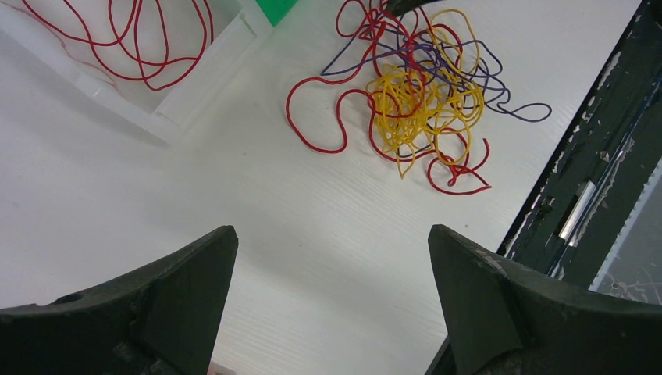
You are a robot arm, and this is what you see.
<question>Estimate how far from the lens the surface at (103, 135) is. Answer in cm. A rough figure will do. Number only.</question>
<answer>27</answer>
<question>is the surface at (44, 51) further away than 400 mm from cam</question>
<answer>no</answer>
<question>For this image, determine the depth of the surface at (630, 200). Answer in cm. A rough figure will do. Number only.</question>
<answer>38</answer>
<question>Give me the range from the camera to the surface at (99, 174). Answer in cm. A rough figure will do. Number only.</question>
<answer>27</answer>
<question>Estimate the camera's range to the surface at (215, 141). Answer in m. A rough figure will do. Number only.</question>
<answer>0.29</answer>
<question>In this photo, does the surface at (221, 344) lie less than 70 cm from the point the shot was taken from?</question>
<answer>yes</answer>
